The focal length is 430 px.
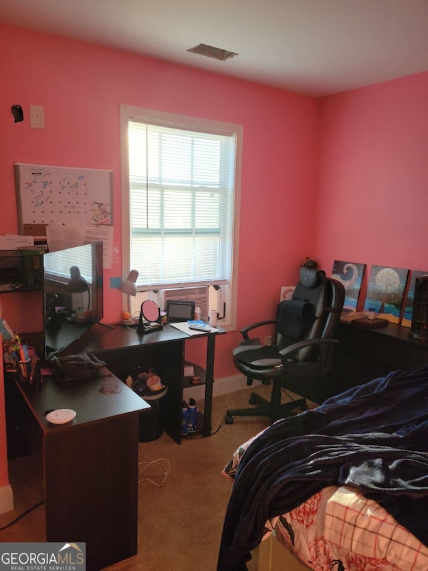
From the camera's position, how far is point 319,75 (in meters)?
3.19

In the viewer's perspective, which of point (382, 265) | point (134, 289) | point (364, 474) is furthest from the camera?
point (382, 265)

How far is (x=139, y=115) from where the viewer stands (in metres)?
2.93

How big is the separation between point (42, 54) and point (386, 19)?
195 centimetres

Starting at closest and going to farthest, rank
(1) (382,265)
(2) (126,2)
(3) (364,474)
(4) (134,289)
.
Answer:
1. (3) (364,474)
2. (2) (126,2)
3. (4) (134,289)
4. (1) (382,265)

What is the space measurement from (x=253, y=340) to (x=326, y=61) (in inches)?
83.4

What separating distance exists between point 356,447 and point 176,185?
226 cm

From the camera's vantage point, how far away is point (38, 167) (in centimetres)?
260

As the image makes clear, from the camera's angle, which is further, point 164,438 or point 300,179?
point 300,179

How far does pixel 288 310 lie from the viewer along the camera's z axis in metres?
3.36

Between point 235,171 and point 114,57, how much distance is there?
1207mm

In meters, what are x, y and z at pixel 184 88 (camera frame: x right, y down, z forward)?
(-0.22, -1.43, 3.10)

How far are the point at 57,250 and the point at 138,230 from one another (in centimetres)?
64

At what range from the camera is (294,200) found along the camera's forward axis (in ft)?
12.8

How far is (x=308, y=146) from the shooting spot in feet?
12.8

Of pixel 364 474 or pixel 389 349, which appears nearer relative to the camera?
pixel 364 474

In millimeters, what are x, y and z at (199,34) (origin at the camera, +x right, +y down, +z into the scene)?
(-84, -1464, 2500)

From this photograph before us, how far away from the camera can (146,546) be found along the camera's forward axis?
2047mm

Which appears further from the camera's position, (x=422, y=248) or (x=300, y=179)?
(x=300, y=179)

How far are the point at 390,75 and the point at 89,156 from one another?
2.26 m

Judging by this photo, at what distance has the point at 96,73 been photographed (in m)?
2.73

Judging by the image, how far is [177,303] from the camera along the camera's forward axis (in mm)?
3229

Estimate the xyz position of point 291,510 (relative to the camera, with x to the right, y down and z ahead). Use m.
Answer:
(0.27, 0.80, 1.52)
